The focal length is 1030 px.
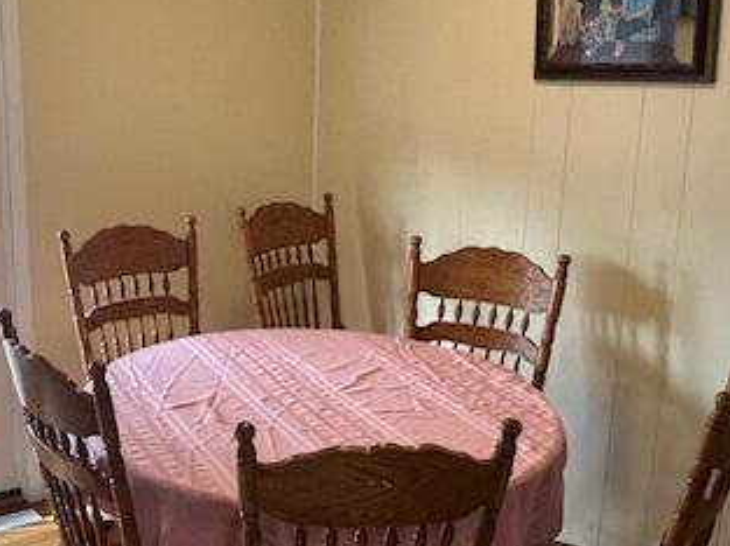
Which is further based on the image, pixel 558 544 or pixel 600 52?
pixel 600 52

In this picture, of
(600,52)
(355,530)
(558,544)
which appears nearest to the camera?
(355,530)

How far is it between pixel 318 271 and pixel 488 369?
3.69 feet

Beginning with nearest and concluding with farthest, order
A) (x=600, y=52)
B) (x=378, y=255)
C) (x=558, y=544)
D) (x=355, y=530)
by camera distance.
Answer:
(x=355, y=530)
(x=558, y=544)
(x=600, y=52)
(x=378, y=255)

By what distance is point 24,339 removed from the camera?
336 centimetres

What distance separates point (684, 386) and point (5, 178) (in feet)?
6.94

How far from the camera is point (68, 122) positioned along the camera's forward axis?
3312mm

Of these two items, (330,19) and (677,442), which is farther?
(330,19)

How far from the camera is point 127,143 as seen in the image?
3.46 m

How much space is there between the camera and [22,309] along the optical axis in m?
3.33

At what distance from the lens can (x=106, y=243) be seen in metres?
3.16

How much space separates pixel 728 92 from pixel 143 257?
5.70ft

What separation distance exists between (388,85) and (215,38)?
631mm

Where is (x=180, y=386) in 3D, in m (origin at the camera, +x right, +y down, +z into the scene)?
(-0.45, 0.28, 2.48)

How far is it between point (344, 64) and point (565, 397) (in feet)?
4.76

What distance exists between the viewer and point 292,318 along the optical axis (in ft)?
12.1

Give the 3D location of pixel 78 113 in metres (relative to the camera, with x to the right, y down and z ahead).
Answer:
(-0.95, -0.53, 3.33)

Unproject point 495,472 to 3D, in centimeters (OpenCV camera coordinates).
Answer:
(21, 33, 172)

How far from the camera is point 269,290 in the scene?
356 cm

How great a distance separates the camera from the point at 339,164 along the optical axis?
390 cm

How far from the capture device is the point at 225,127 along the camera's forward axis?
3.71 m

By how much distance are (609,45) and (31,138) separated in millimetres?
1769

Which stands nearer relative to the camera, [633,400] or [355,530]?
[355,530]
